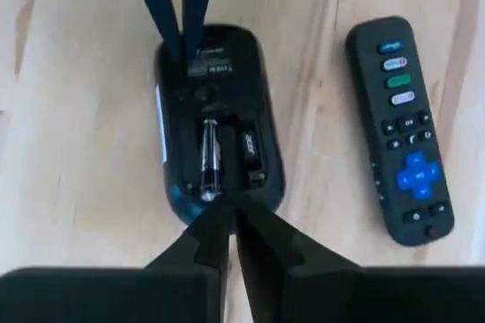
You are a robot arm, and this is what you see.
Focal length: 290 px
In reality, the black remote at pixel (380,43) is 4cm wide.
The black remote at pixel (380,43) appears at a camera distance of 17cm.
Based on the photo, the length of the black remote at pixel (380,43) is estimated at 14cm.
